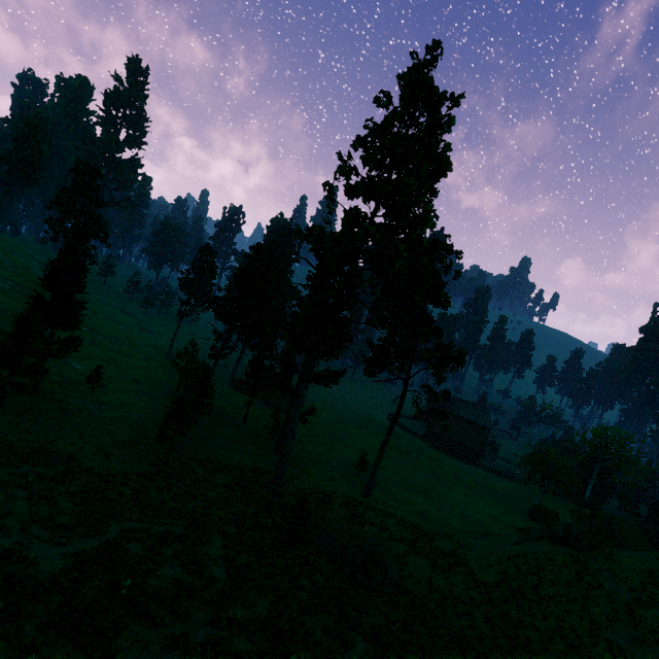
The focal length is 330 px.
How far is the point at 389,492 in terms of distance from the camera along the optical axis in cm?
4191

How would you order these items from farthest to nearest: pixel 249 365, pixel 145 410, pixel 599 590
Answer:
pixel 249 365 > pixel 145 410 > pixel 599 590

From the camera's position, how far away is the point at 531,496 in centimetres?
5844

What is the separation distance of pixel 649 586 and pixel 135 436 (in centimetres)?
4234

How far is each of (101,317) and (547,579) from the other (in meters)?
78.6

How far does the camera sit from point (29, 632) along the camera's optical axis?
29.1 feet

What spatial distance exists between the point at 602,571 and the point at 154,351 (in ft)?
233

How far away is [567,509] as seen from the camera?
58.1 m

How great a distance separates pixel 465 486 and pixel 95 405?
5491 centimetres

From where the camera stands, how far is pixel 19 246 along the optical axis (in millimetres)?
68125

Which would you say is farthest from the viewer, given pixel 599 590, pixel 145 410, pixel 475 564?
pixel 145 410

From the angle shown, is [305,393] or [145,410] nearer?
[305,393]

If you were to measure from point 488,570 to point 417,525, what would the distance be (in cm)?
898

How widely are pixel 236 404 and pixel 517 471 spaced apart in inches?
2634

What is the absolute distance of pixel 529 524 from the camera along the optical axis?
4316 centimetres

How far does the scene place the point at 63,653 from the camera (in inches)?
349

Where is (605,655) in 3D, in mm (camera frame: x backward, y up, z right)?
(-17828, -17633, 14959)

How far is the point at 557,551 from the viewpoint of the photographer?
84.6 ft

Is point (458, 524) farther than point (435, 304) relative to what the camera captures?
Yes

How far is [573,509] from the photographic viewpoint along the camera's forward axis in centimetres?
2834

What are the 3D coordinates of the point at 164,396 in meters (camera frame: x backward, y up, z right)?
(-49.19, -10.07, -24.67)

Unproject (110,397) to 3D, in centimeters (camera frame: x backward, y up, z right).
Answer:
(-4016, -834, -2667)

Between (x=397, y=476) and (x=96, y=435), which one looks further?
(x=397, y=476)
